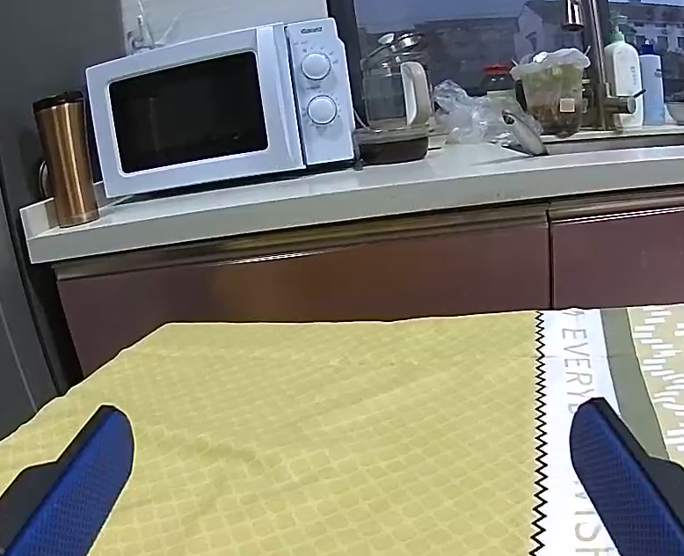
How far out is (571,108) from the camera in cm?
106.2

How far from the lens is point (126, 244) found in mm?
713

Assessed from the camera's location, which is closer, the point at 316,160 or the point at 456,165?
the point at 456,165

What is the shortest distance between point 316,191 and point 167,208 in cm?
23.2

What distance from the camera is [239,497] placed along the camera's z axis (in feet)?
0.888

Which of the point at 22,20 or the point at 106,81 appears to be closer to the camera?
the point at 22,20

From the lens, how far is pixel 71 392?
401 mm

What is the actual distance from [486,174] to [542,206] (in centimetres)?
9.1

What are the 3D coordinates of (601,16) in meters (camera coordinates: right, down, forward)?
(0.692, -0.691, 1.195)

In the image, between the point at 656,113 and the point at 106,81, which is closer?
the point at 106,81

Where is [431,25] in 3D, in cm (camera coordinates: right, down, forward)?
(22.4, -63.4, 124.1)

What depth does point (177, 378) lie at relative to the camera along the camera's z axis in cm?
41.3

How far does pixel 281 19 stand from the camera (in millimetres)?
1130

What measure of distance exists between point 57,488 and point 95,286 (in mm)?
731

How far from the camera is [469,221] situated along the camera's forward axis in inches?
27.40

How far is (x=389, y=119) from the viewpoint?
1122 mm

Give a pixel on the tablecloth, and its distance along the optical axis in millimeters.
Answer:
(345, 531), 239 millimeters

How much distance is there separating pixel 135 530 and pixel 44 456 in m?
0.117
